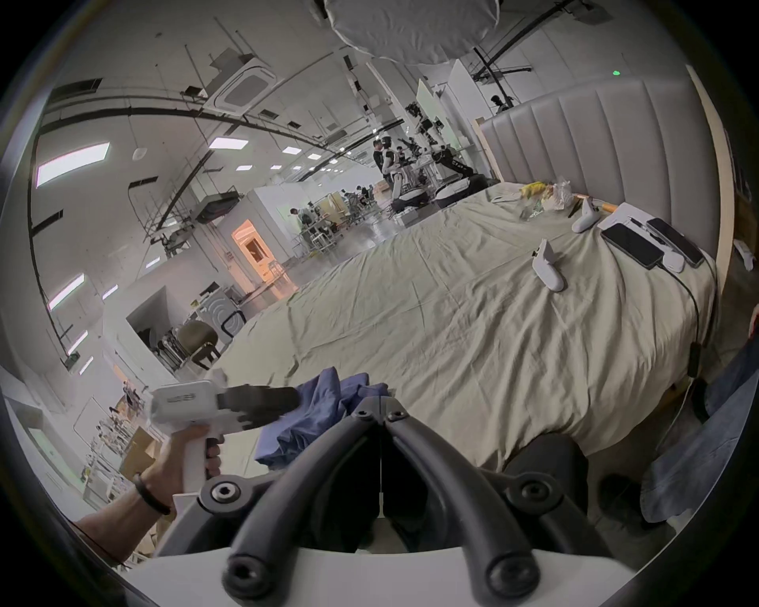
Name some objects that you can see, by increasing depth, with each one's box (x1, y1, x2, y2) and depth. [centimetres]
1. white handheld controller: [532, 238, 566, 292], 35.8 cm
2. clear plastic bag: [541, 175, 573, 211], 47.0 cm
3. clear plastic bag: [520, 198, 544, 221], 58.1 cm
4. yellow object: [520, 181, 547, 198], 65.1 cm
5. brown chair: [177, 320, 220, 370], 153.9 cm

